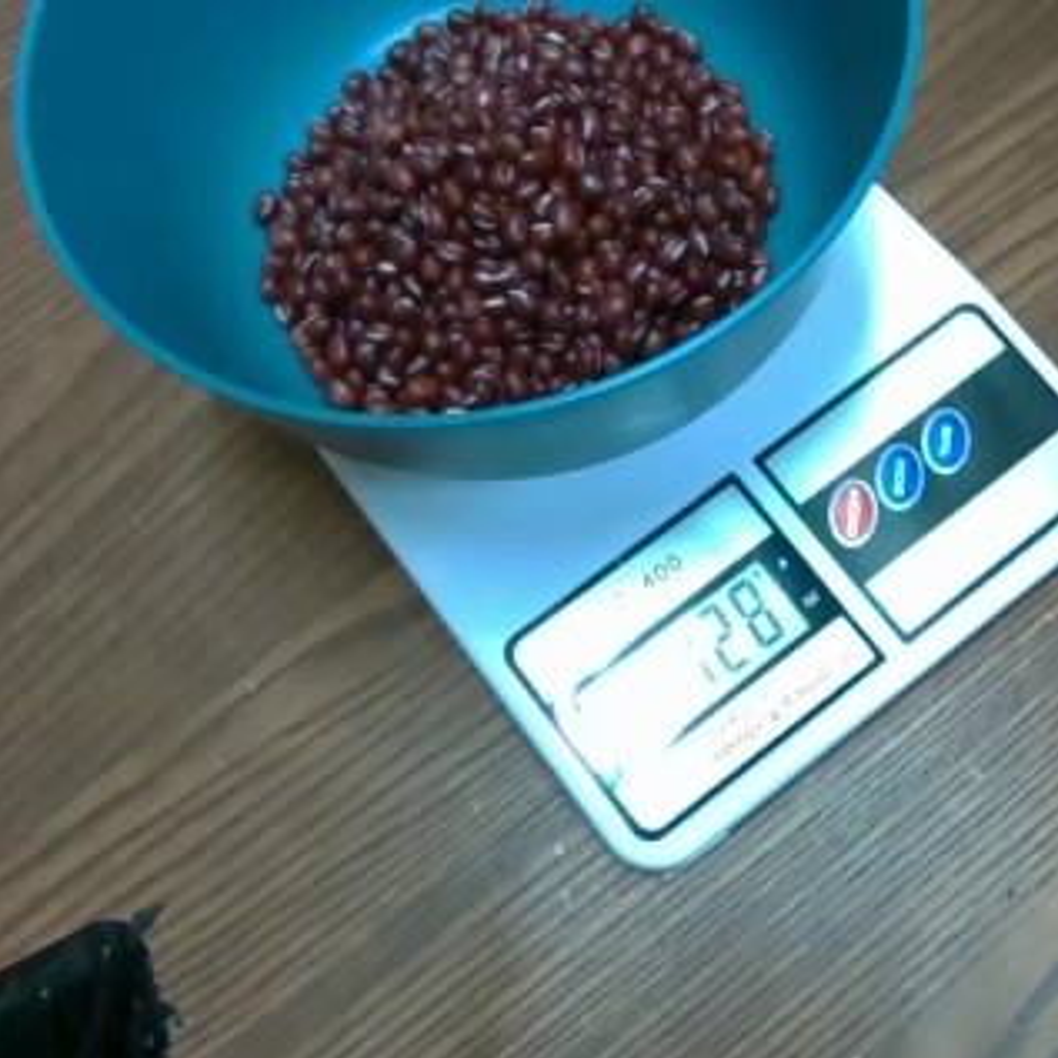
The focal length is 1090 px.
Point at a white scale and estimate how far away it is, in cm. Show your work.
Position in the image: (705, 595)
Edges: (486, 675), (992, 299)
Size in the image = sqrt((992 - 486)**2 + (675 - 299)**2) = 630 px
Real size ~ 15.1 cm
Distance from the camera = focal length * real size / size in the image = 1090 * 15.1 / 630 = 26.1 cm
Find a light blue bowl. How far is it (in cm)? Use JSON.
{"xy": [171, 85], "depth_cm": 23.1}
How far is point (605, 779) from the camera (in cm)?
23.9
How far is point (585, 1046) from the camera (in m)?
0.238
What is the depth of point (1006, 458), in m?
0.256
